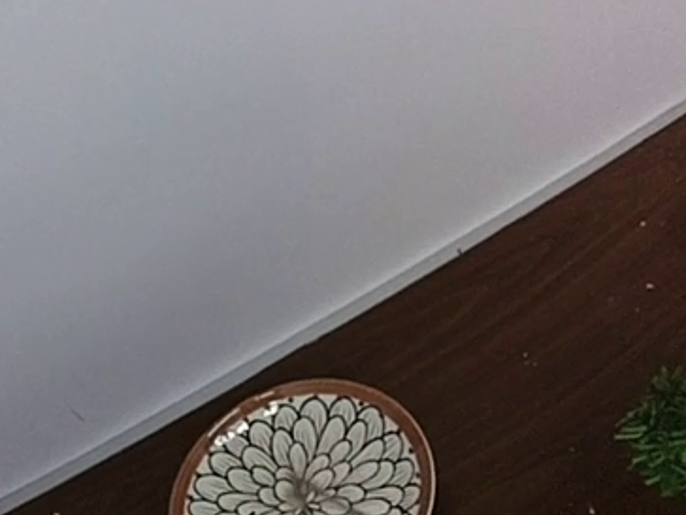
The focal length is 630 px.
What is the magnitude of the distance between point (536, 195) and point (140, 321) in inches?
17.06

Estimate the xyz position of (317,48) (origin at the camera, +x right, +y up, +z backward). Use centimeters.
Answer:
(-2.0, 17.0, -49.8)

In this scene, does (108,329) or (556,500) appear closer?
(556,500)

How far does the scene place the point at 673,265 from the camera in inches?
21.31

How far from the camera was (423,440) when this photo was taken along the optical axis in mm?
446

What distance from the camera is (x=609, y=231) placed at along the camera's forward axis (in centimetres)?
60.0

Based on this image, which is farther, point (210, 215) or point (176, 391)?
point (176, 391)

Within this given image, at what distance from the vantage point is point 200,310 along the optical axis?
0.571m

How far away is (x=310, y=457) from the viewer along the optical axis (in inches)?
19.48

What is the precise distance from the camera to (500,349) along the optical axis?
534 millimetres

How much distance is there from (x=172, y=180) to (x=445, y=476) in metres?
0.317

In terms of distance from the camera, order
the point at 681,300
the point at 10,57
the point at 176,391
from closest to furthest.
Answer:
the point at 10,57 < the point at 681,300 < the point at 176,391

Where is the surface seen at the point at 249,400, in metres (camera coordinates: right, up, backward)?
(-0.079, -0.121, -0.523)

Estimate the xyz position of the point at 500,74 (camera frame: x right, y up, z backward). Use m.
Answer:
(0.155, 0.179, -0.594)

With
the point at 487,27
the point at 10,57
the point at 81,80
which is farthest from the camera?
the point at 487,27

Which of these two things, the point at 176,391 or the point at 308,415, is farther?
the point at 176,391

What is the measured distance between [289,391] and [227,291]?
114mm

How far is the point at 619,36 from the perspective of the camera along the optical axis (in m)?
0.642

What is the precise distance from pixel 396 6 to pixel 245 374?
14.45 inches

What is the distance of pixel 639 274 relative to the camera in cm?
54.8

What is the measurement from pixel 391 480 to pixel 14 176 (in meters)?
0.365

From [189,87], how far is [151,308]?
20.0cm

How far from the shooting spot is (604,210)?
62.4cm
